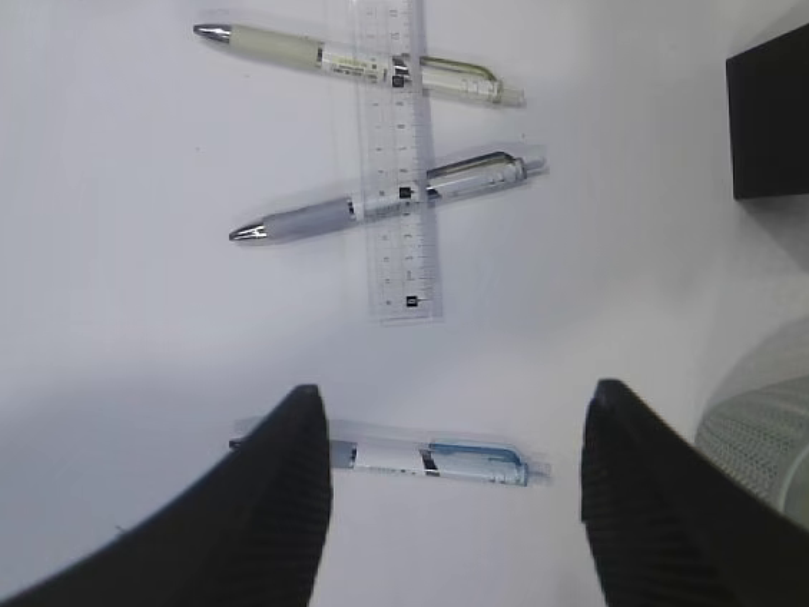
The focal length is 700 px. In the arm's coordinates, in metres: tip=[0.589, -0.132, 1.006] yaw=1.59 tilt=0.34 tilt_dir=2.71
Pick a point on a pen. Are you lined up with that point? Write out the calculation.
Pen: pixel (450, 78)
Where the gripper would land: (375, 253)
Offset right in the image ≈ 0.036 m
Offset up in the image ≈ 0.082 m
Image right, in the arm's axes = (cos(yaw), sin(yaw)) = (cos(1.59), sin(1.59)) = (-0.019, 1.000)
Image up, in the arm's axes = (-sin(yaw), cos(yaw)) = (-1.000, -0.019)
Move = offset right × image right + offset up × image up = 0.036 × (-0.019, 1.000) + 0.082 × (-1.000, -0.019) = (-0.083, 0.034) m
New position = tip + move = (0.589, -0.132) + (-0.083, 0.034) = (0.506, -0.098) m
Distance to move = √((-0.083)² + 0.034²) = 0.090 m
Lined up (within 0.02 m)? 0.090 ≥ 0.02, so no
